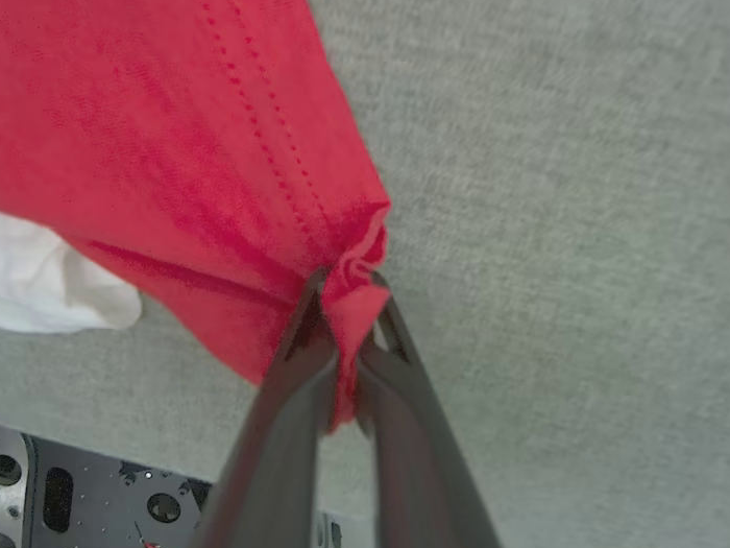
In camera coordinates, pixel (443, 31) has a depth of 90 millimeters.
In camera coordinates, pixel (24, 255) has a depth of 108 millimeters.
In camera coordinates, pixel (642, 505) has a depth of 131 millimeters.
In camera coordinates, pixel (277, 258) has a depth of 98 millimeters.
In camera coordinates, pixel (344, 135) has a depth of 91 millimeters.
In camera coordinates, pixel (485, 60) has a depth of 91 millimeters.
